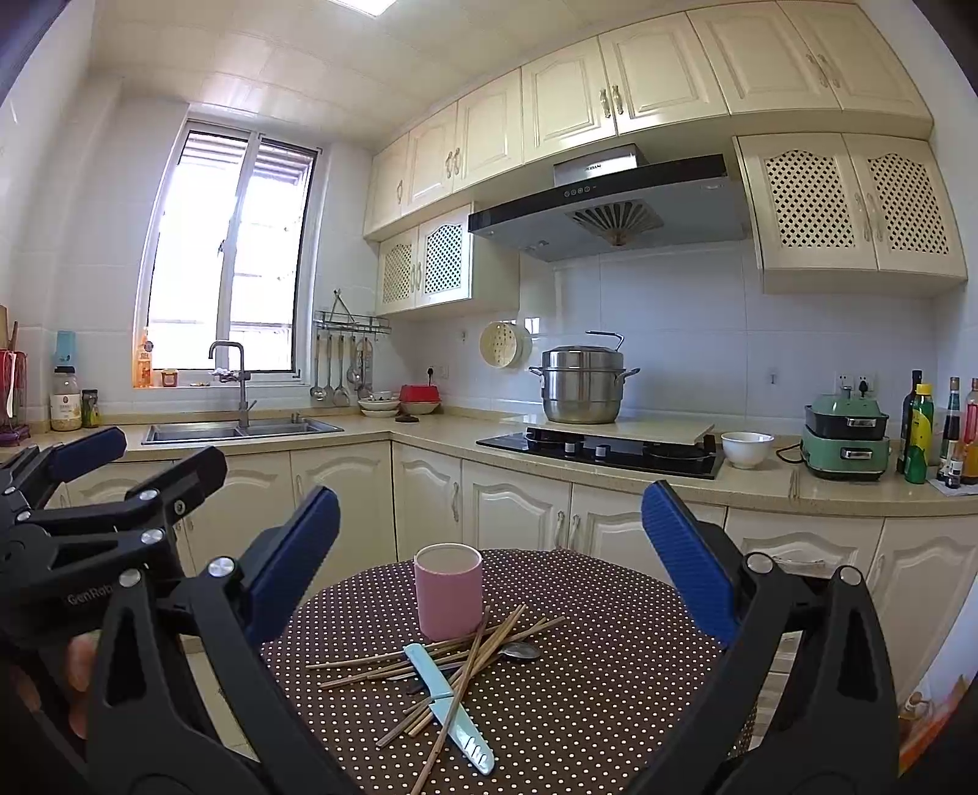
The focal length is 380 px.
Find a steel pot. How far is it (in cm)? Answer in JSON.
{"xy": [579, 386], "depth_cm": 112.5}
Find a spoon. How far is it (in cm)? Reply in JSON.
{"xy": [519, 652], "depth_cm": 35.3}
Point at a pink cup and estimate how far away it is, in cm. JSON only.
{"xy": [448, 589], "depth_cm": 36.8}
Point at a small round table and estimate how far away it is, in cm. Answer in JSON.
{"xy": [610, 661], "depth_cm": 32.4}
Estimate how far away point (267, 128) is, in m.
1.413
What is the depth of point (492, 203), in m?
1.480
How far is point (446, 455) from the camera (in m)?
1.219
